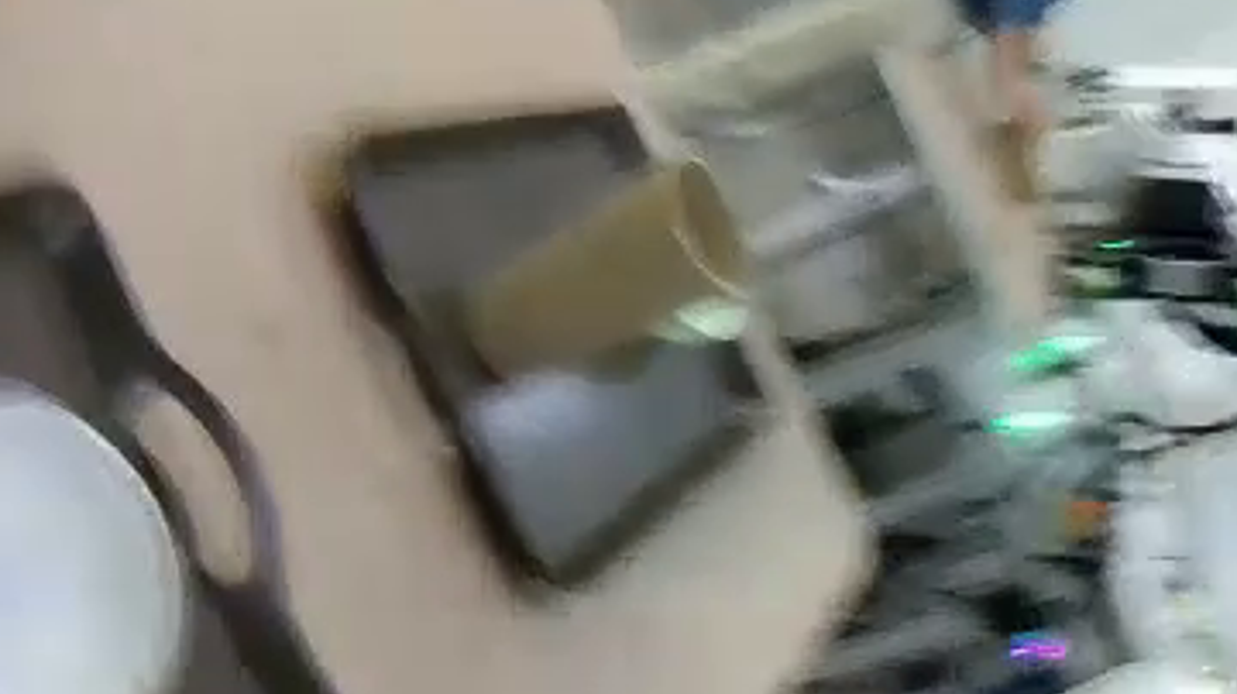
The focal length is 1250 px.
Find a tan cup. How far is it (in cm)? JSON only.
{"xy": [647, 262], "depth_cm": 65.1}
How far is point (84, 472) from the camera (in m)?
0.404
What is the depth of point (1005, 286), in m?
2.159
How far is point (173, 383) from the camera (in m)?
0.477
